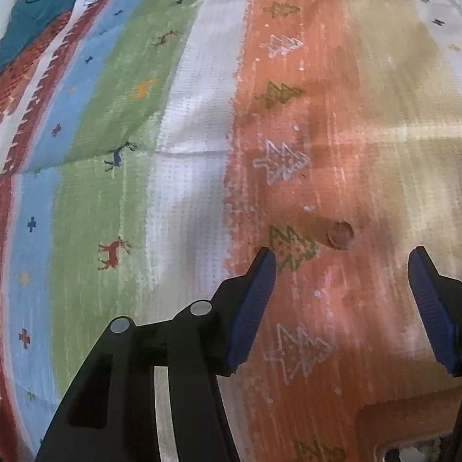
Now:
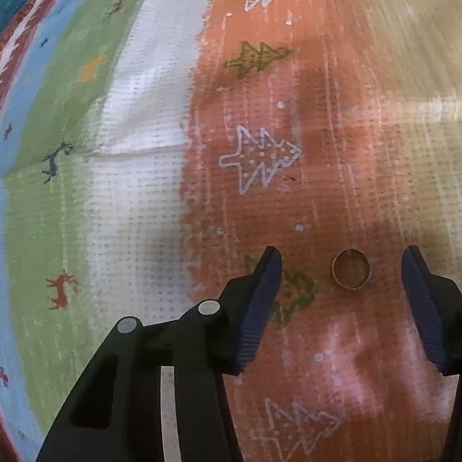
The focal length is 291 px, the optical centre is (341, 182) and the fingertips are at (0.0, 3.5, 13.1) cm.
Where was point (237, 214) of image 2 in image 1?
[265, 198]
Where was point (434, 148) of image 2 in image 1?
[400, 158]
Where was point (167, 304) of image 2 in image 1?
[211, 256]
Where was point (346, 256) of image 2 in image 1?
[338, 227]
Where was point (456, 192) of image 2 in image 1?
[415, 187]
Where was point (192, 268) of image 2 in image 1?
[231, 232]
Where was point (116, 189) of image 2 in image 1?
[174, 177]
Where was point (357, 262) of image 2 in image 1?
[345, 231]
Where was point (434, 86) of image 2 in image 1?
[402, 116]
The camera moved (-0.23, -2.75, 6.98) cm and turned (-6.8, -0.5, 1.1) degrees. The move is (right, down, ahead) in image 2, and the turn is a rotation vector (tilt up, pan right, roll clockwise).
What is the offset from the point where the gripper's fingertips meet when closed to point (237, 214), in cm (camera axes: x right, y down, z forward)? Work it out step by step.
In image 1: (265, 198)
Lens distortion: small
Without the rotation = (265, 198) rotated by (6.8, 0.5, -1.1) degrees = (268, 165)
Disparity in y = 165 - 214 = -49 px
Pixels from centre = 165 - 182 = -17 px
Depth = (focal length · move down - pixels from centre · move ahead) / disparity = (291 · (-2.75) - (-17) · 6.98) / (-49) = (-800.25 - (-118.66)) / (-49) = -681.59 / (-49) = 13.9 cm
Right of the camera ≈ -5.2 cm
Down from the camera ≈ 1.6 cm
Offset = (right, down, depth) - fingertips = (-5.2, 1.6, 13.9) - (0.0, 3.5, 13.1) = (-5.2, -1.9, 0.8) cm
Is that point where the fingertips would close? no
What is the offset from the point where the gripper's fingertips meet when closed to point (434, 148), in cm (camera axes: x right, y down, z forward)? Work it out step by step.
In image 1: (400, 158)
Lens distortion: too large to triangulate
Depth by eye ≈ 14.9 cm
Right of the camera ≈ 4.9 cm
Down from the camera ≈ -1.8 cm
Offset = (right, down, depth) - fingertips = (4.9, -1.8, 14.9) - (0.0, 3.5, 13.1) = (4.9, -5.3, 1.8) cm
Is that point where the fingertips would close? no
